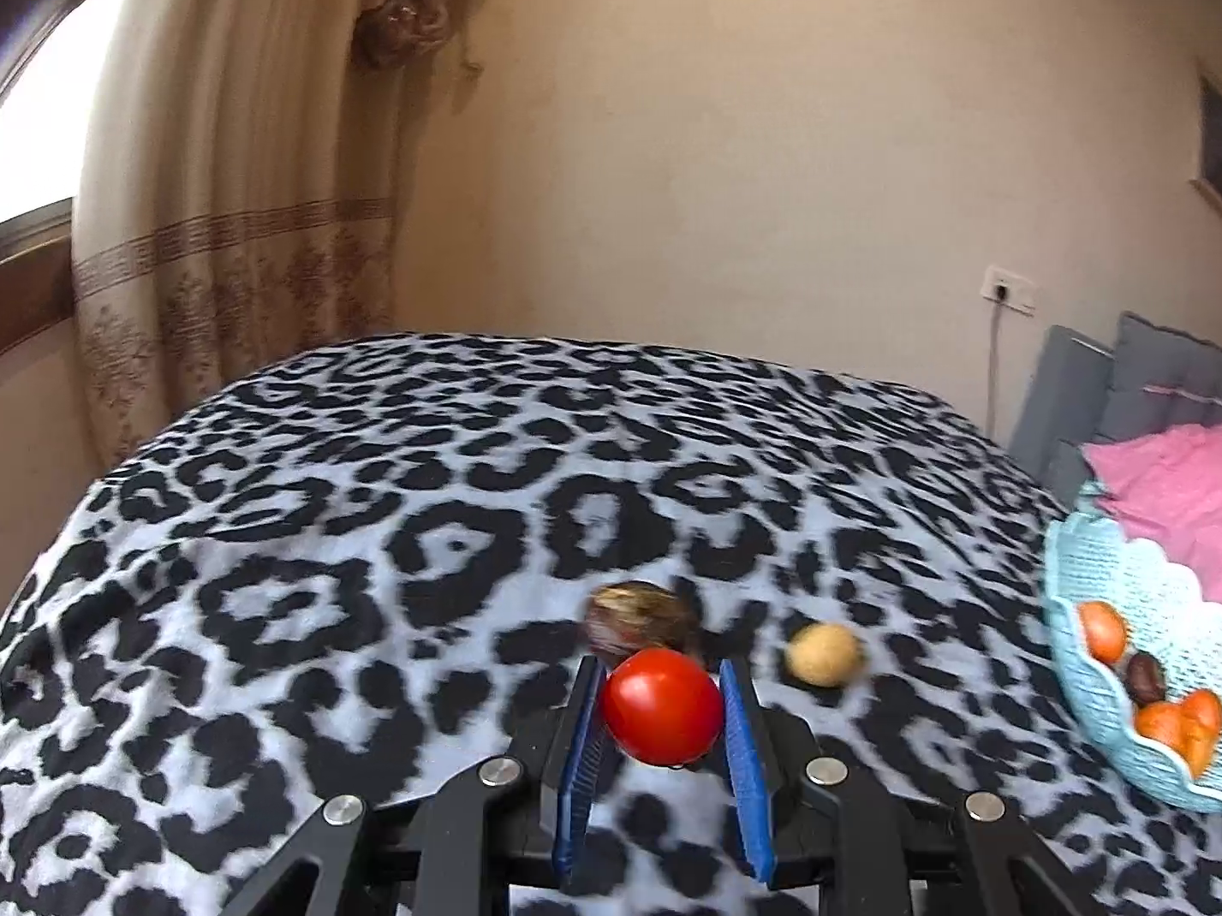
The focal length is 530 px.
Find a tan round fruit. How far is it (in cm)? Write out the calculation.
Position in the image: (822, 653)
Endpoints: (824, 623), (824, 687)
Size in pixels = 687 − 623 = 64 px
Actual size ≈ 2.5 cm
Depth = focal length × actual size / size in pixels = 530 × 2.5 / 64 = 20.7 cm
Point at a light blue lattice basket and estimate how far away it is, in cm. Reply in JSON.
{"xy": [1088, 556], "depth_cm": 25.5}
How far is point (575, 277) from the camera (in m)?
1.084
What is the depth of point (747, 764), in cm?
8.6
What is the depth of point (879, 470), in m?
0.359
